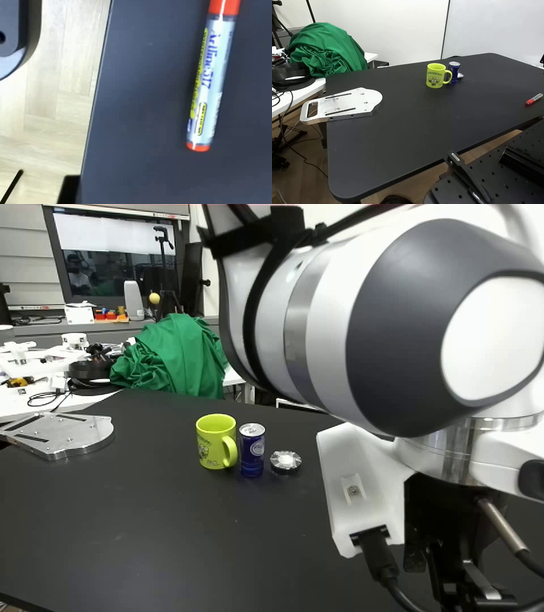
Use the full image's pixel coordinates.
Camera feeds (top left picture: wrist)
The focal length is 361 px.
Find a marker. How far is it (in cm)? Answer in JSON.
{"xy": [212, 82], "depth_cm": 23.8}
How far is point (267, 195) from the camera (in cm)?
29.4
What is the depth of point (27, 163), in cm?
116.0
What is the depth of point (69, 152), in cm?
113.6
